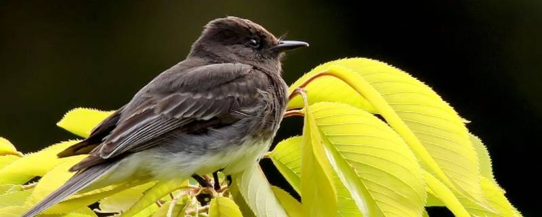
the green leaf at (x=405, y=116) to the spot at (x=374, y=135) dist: 0.5 inches
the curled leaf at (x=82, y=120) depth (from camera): 20.5 inches
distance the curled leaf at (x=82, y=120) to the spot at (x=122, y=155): 0.9 inches
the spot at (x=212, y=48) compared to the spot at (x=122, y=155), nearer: the spot at (x=122, y=155)
